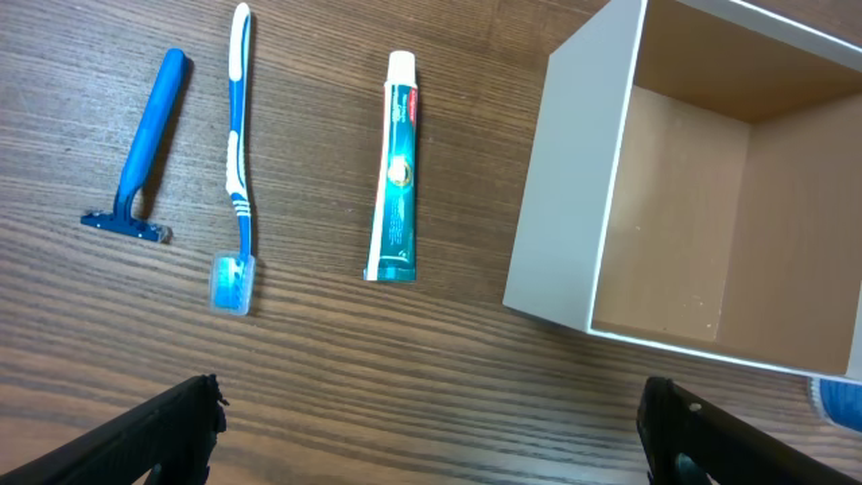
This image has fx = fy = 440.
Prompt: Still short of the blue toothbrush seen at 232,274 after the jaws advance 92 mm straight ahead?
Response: Yes

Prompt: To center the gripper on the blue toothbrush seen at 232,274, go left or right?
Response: Left

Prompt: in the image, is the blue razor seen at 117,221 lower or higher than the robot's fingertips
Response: Higher

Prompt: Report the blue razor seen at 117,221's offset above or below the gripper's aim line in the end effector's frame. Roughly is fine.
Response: Down by 1 in

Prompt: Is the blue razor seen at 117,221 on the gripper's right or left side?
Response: Left

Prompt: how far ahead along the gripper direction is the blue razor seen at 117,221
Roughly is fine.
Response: 6 in

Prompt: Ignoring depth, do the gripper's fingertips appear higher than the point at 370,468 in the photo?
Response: Yes

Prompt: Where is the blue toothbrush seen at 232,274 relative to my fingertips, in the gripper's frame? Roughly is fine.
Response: Left by 5 in, then down by 2 in, then forward by 6 in

